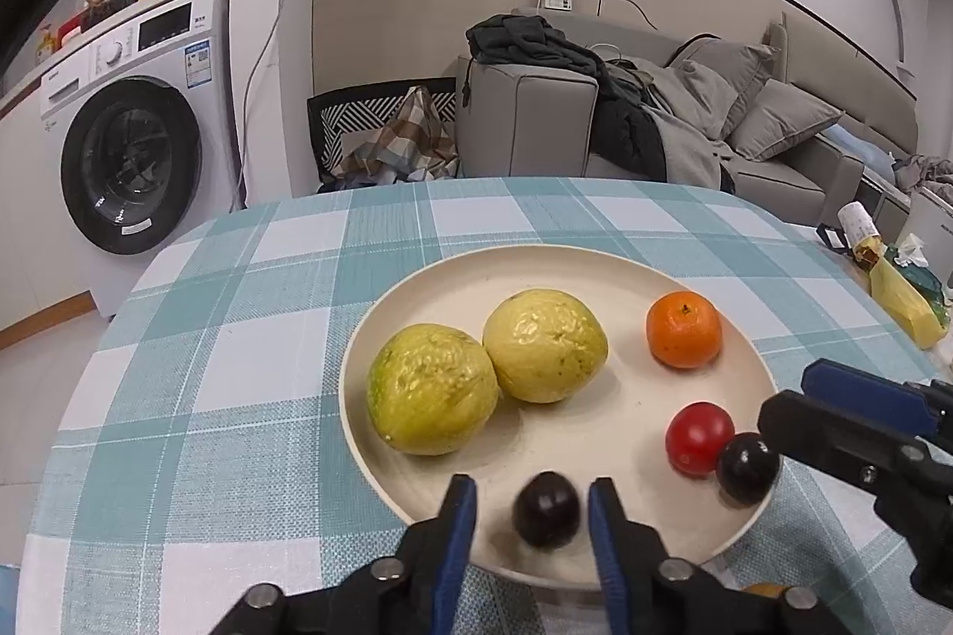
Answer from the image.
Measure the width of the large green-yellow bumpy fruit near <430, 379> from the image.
4.6 centimeters.
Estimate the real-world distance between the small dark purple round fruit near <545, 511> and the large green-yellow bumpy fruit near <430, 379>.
5.4 centimeters.
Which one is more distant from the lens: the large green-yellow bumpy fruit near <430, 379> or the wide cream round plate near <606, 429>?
The wide cream round plate.
